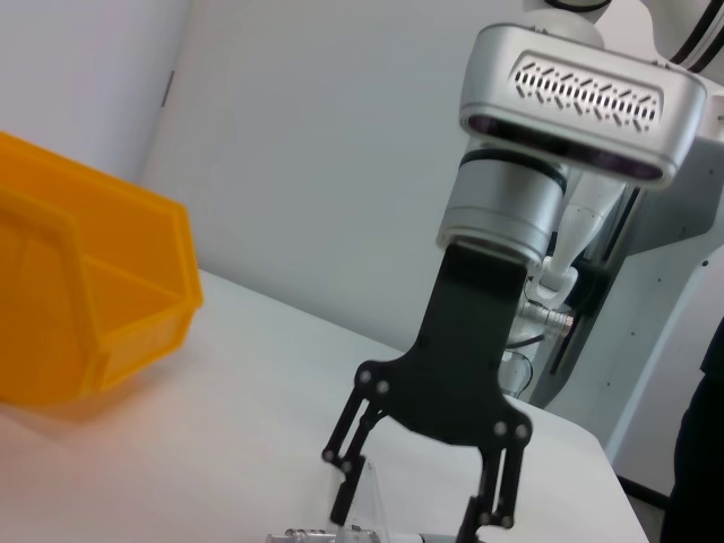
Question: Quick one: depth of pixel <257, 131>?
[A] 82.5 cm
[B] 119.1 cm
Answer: [A]

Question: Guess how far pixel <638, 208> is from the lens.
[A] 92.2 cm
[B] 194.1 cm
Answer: [B]

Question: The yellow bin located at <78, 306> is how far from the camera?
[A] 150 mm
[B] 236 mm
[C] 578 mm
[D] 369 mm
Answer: [D]

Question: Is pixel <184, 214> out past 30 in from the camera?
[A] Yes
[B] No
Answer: [B]

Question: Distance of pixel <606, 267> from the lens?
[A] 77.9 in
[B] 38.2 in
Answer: [A]

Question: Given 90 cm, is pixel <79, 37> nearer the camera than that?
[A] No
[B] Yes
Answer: [B]

